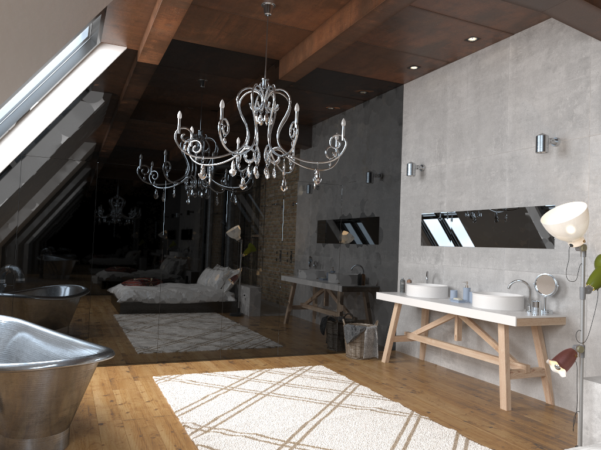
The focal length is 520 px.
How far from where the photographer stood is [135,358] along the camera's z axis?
17.1 feet

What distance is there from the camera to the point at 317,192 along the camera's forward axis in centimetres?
608

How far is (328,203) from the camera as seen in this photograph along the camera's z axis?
6.14 metres

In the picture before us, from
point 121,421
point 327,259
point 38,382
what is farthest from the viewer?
point 327,259

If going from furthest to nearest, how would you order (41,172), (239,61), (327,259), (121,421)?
(327,259) → (239,61) → (41,172) → (121,421)

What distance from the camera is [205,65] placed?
18.3 feet

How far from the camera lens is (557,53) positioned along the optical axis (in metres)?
4.53

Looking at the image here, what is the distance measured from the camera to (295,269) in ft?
19.5

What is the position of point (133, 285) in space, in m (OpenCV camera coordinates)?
(-1.67, 0.60, 5.22)

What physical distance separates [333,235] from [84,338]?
9.48 feet

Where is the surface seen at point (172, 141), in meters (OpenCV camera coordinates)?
(-1.33, -0.87, 5.41)

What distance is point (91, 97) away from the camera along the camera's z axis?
5.10m

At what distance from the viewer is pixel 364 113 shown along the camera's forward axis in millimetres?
6370

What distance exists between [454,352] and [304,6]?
376cm

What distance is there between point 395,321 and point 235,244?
1.95 m

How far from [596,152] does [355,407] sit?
2.78 meters

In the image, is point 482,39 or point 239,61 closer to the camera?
point 482,39

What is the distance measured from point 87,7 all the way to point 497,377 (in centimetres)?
458

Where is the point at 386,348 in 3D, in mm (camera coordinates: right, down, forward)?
(951, 1366, 5756)

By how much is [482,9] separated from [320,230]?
2839mm

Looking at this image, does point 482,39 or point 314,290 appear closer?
point 482,39

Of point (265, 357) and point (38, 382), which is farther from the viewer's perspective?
point (265, 357)

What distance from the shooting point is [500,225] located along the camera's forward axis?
5.00m
